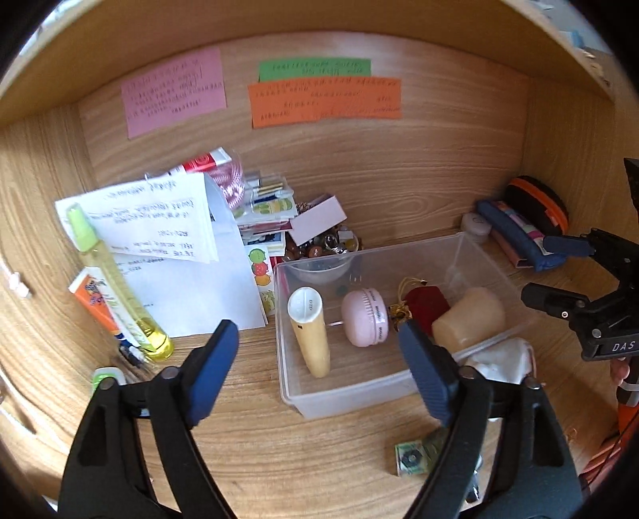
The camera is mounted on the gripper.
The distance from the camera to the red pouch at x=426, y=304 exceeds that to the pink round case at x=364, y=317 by 4.8 cm.
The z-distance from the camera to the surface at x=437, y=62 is 24.8 cm.
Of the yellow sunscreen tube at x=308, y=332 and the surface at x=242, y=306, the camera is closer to the yellow sunscreen tube at x=308, y=332.
